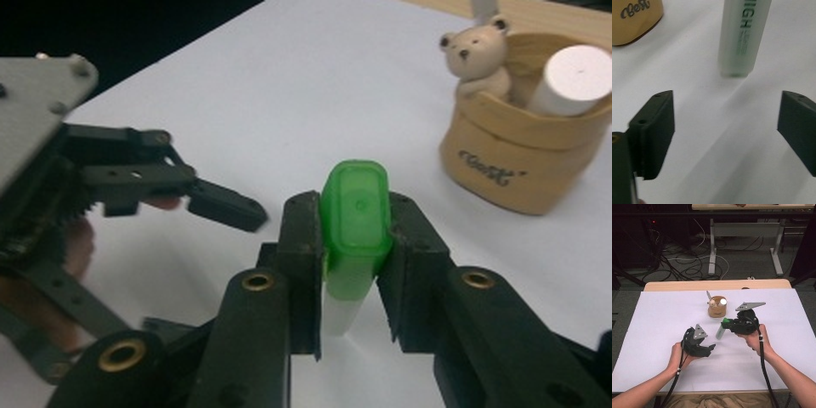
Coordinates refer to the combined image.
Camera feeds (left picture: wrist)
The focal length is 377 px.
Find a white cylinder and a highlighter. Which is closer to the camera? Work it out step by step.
White cylinder: pixel (576, 75), depth ≈ 15.6 cm
Highlighter: pixel (355, 220), depth ≈ 8.8 cm
Depths: 8.8 < 15.6
Closer to the camera: highlighter
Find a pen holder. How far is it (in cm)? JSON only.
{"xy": [538, 144], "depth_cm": 18.1}
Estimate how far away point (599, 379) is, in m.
0.059
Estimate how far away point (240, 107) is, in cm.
36.2
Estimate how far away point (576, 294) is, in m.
0.192
